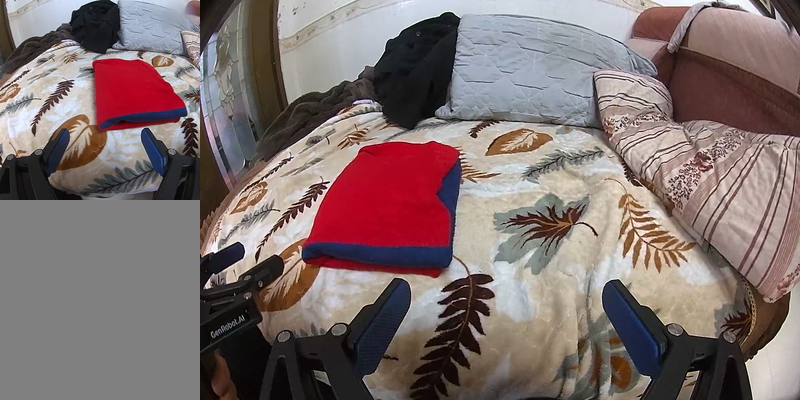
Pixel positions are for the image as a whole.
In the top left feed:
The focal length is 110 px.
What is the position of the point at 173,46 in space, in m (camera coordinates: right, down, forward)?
(0.450, -0.333, 0.509)

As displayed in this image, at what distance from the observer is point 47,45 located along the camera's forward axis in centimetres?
67.1

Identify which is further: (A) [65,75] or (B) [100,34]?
(B) [100,34]

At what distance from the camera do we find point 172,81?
0.340m

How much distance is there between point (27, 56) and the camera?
0.603 metres

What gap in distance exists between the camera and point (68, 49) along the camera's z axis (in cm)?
63.4

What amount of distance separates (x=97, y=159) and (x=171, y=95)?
0.708 feet

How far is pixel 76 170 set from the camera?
0.579 ft

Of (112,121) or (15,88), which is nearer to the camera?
(112,121)

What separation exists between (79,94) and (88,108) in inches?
2.61

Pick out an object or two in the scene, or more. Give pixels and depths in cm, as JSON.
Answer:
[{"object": "leaf-patterned blanket", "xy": [39, 108], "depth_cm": 28.6}, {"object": "grey quilted pillow", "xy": [151, 28], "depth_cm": 49.8}, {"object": "brown fuzzy blanket", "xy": [36, 46], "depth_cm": 62.6}, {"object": "black garment", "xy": [96, 24], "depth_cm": 54.3}, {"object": "blue hem", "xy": [152, 116], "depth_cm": 19.3}]

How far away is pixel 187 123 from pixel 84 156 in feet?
0.834

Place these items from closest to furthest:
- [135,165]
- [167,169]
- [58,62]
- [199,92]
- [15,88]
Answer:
[167,169]
[135,165]
[199,92]
[15,88]
[58,62]

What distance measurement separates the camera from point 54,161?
7.3 cm

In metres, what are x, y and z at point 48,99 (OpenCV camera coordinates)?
(-0.160, -0.002, 0.313)

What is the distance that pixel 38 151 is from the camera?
71mm

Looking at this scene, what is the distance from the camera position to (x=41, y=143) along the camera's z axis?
0.685ft

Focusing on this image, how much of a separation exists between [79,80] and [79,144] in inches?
8.92
